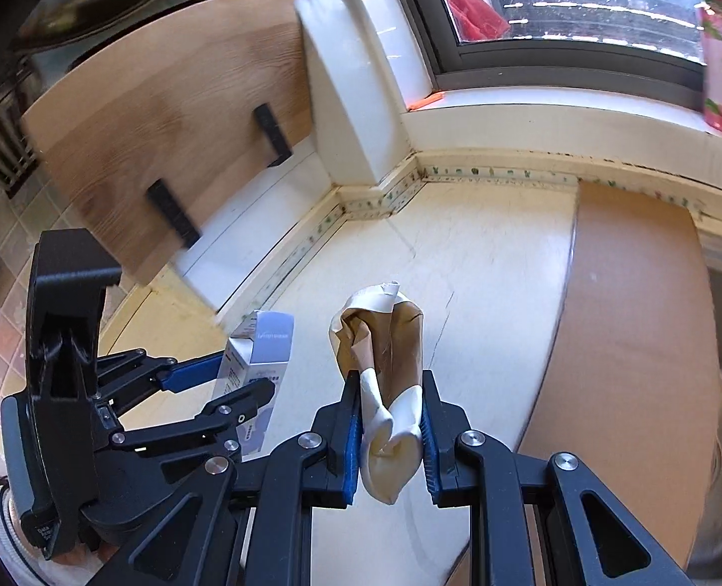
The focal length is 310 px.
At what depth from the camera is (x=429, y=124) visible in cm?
39.7

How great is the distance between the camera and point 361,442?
0.298 feet

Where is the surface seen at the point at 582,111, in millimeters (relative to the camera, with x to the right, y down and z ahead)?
(262, -228, 256)

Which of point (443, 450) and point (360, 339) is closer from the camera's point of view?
point (443, 450)

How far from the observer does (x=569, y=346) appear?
0.191 meters

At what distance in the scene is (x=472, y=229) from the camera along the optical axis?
1.054ft

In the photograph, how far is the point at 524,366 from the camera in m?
0.203

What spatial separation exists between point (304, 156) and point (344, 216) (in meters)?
0.106

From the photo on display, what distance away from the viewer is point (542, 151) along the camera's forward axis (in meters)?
0.330

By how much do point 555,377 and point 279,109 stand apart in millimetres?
380

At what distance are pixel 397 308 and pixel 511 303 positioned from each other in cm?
17.6

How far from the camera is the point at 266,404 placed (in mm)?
166

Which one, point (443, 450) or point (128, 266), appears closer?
point (443, 450)

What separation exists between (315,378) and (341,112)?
306 mm

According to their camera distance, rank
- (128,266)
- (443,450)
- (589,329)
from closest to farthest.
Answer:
1. (443,450)
2. (589,329)
3. (128,266)

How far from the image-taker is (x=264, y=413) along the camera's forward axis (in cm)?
16.6

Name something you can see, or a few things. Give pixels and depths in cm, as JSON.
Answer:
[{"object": "crumpled paper cup", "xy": [382, 362], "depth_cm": 10.8}]

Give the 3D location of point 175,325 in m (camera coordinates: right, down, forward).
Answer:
(-0.310, 0.051, 0.448)
